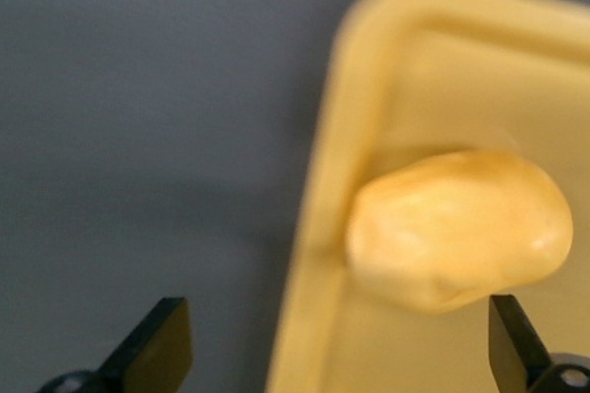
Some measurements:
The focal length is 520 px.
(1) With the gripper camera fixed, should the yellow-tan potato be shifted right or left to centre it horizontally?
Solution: left
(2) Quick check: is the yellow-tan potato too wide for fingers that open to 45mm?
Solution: yes
